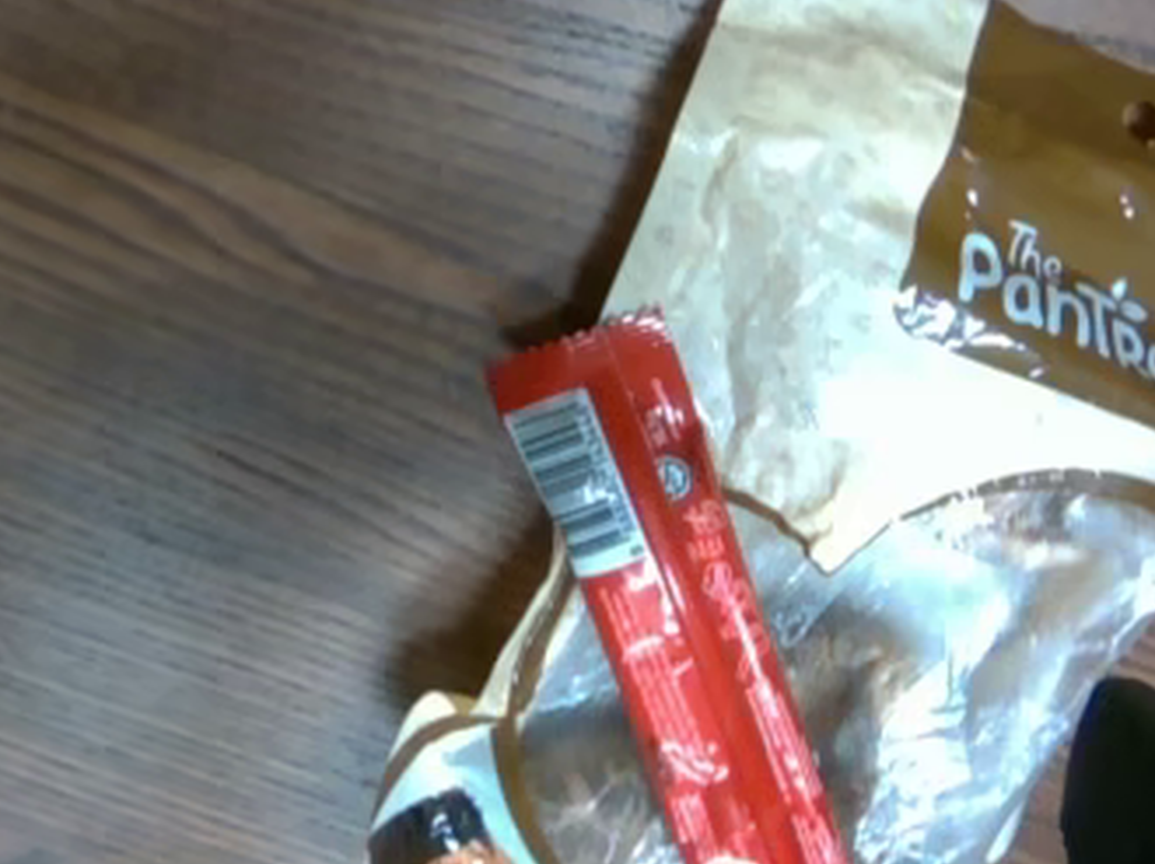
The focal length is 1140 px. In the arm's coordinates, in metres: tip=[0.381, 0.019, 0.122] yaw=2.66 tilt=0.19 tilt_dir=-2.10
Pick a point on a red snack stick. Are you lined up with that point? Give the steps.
Red snack stick: at (593, 393)
Going straight down, the gripper lands at: (433, 339)
Error right in the image ≈ 0.028 m
Error up in the image ≈ -0.004 m
Image right, in the arm's axes = (cos(yaw), sin(yaw)) = (cos(2.66), sin(2.66)) = (-0.886, 0.463)
Image up, in the arm's axes = (-sin(yaw), cos(yaw)) = (-0.463, -0.886)
Move = error right × image right + error up × image up = 0.028 × (-0.886, 0.463) + (-0.004) × (-0.463, -0.886) = (-0.023, 0.017) m
New position = tip + move = (0.381, 0.019) + (-0.023, 0.017) = (0.358, 0.036) m
Length of the move = √((-0.023)² + 0.017²) = 0.029 m
Lined up (within 0.02 m)? 0.029 ≥ 0.02, so no
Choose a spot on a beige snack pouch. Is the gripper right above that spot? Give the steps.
Beige snack pouch: at (1058, 316)
Going straight down, the gripper lands at: (433, 339)
Error right in the image ≈ 0.108 m
Error up in the image ≈ 0.012 m
Image right, in the arm's axes = (cos(yaw), sin(yaw)) = (cos(2.66), sin(2.66)) = (-0.886, 0.463)
Image up, in the arm's axes = (-sin(yaw), cos(yaw)) = (-0.463, -0.886)
Move = error right × image right + error up × image up = 0.108 × (-0.886, 0.463) + 0.012 × (-0.463, -0.886) = (-0.101, 0.039) m
New position = tip + move = (0.381, 0.019) + (-0.101, 0.039) = (0.280, 0.058) m
Length of the move = √((-0.101)² + 0.039²) = 0.108 m
Lined up (within 0.02 m)? 0.108 ≥ 0.02, so no
